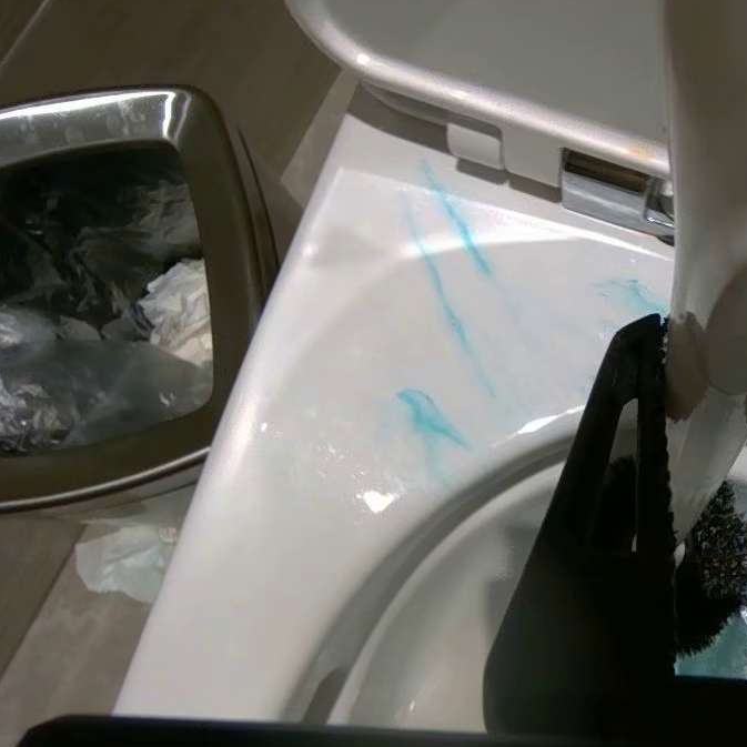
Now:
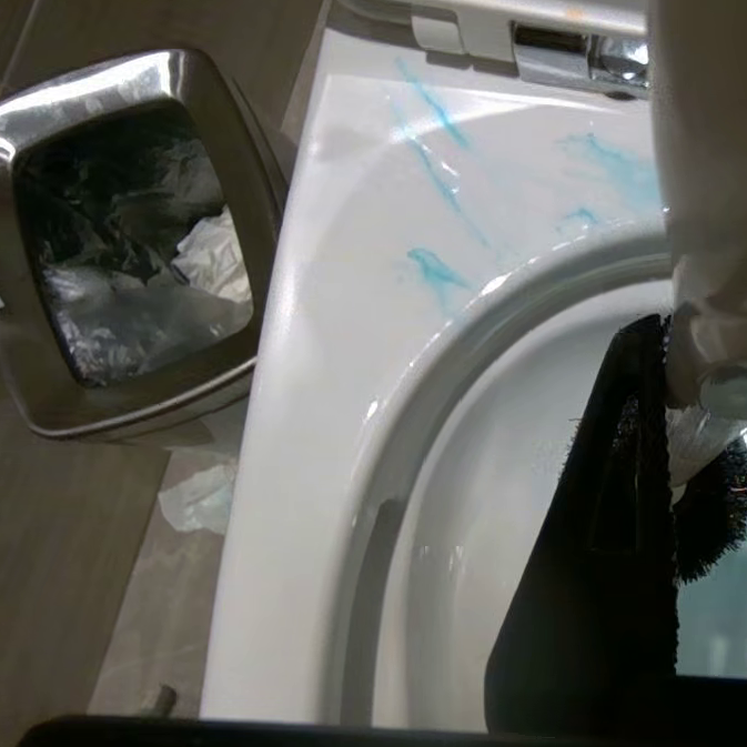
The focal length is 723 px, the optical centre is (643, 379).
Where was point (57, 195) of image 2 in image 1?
[15, 224]
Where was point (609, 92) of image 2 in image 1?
[662, 236]
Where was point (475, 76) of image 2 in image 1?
[510, 193]
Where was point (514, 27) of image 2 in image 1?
[566, 154]
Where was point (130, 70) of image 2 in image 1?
[124, 104]
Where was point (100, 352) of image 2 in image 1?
[24, 412]
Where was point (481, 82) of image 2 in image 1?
[516, 202]
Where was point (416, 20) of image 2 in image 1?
[453, 127]
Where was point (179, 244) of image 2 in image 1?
[149, 284]
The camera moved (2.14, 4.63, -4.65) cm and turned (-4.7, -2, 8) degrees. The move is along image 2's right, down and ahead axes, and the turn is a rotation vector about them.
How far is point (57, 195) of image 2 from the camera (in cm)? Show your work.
Match in image 1: (15, 224)
Lens distortion: too large to triangulate
Estimated depth ~ 45.6 cm
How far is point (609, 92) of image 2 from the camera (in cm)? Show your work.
Match in image 1: (662, 236)
Lens distortion: small
Corrected for the turn = (662, 236) rotated by (4.7, 2, -8) degrees = (663, 170)
Shift in y = 170 - 92 = 78 px
Pixels from centre = 170 - 379 = -209 px
Depth = (focal length * move down - pixels from centre * move ahead) / shift = (723 * 4.63 - (-209) * (-4.65)) / 78 = (3347.49 - 971.85) / 78 = 2375.64 / 78 = 30.5 cm
